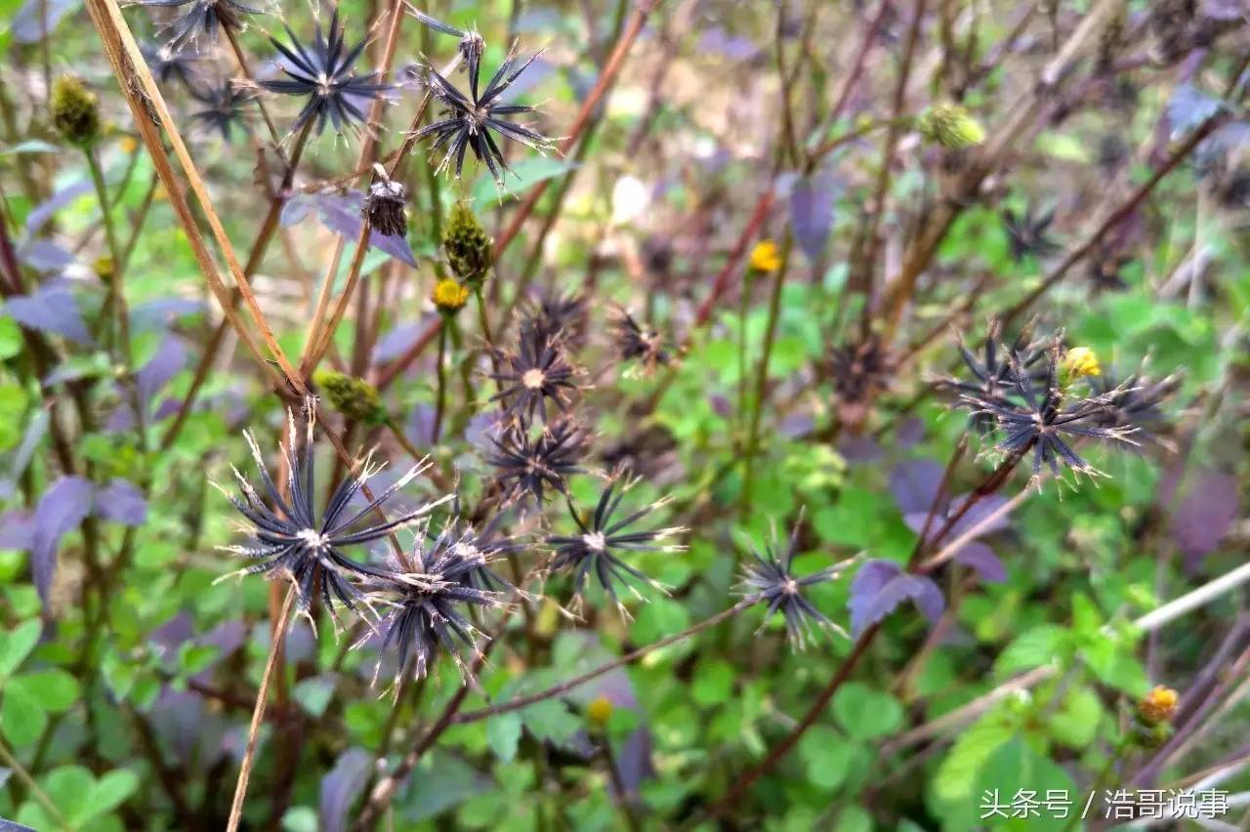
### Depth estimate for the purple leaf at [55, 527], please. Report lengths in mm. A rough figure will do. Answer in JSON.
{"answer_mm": 176}

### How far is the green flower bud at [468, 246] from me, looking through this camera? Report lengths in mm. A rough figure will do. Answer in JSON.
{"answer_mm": 149}

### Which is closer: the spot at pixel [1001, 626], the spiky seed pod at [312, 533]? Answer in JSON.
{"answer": "spiky seed pod at [312, 533]"}

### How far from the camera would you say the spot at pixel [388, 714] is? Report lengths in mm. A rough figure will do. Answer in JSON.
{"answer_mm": 200}

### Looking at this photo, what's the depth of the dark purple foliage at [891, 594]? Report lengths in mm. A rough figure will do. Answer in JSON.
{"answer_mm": 173}

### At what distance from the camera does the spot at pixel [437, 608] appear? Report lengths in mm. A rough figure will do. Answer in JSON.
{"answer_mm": 137}

